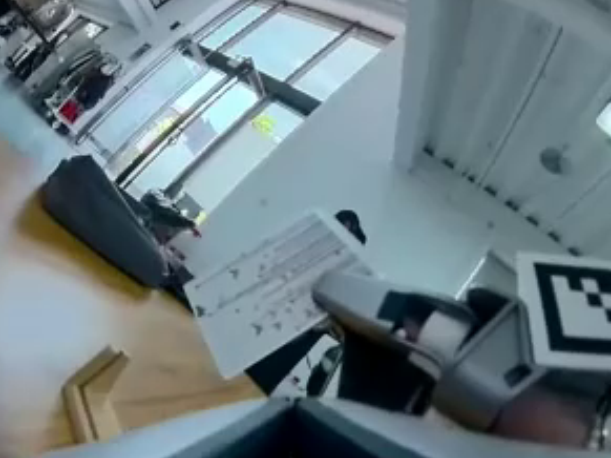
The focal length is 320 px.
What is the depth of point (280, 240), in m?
0.27
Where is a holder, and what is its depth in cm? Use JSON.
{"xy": [95, 391], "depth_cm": 24.9}
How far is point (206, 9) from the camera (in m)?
4.43
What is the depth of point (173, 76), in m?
4.15
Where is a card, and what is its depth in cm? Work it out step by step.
Location: (267, 293)
Edges: (202, 336), (358, 241)
Apparent span = √((358 − 202)² + (336 − 241)²) = 183 px
Actual span ≈ 14.3 cm
Depth = focal length × actual span ÷ apparent span = 320 × 14.3 ÷ 183 = 25.0 cm
